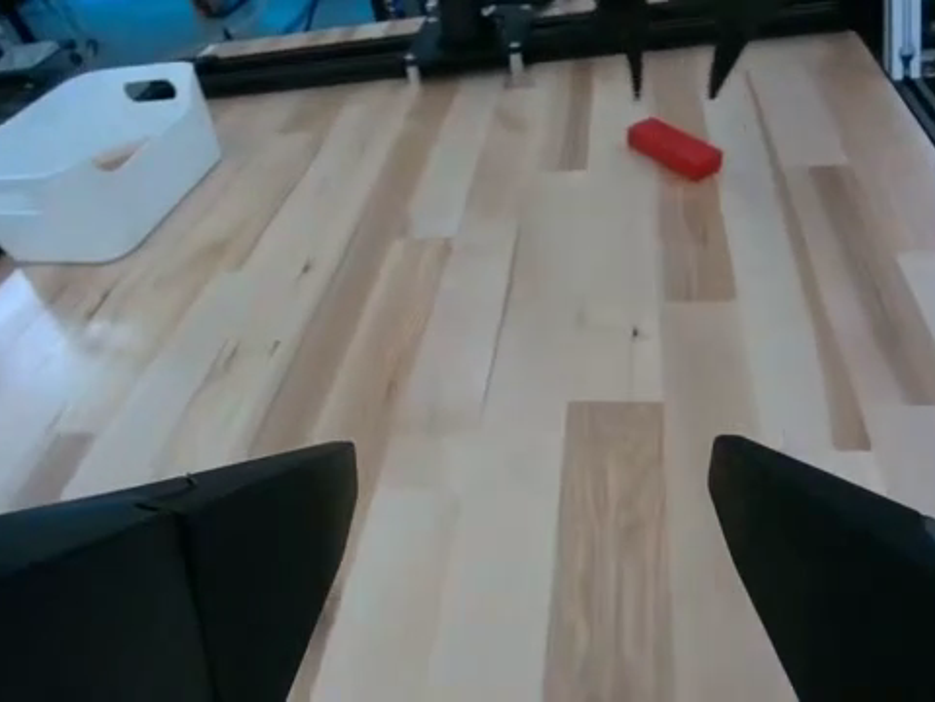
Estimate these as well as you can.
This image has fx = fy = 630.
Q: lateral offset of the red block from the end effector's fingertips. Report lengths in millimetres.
125 to the right
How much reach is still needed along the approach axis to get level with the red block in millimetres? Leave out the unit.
395
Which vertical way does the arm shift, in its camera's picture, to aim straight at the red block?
up
